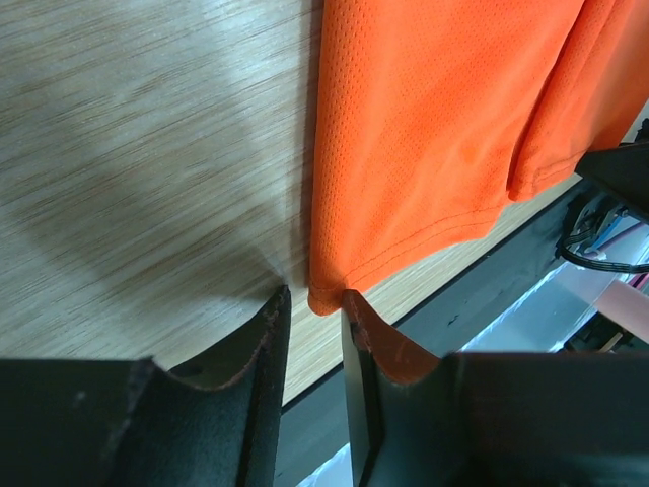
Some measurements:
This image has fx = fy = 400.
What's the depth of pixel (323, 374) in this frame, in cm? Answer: 21.4 cm.
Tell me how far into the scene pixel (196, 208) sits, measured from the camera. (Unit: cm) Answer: 10.6 cm.
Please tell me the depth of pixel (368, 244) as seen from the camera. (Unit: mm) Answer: 156 mm.
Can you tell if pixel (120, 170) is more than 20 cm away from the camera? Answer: No.
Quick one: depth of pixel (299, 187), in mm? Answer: 124 mm.
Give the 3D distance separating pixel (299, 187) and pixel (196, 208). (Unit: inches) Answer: 1.3 in.
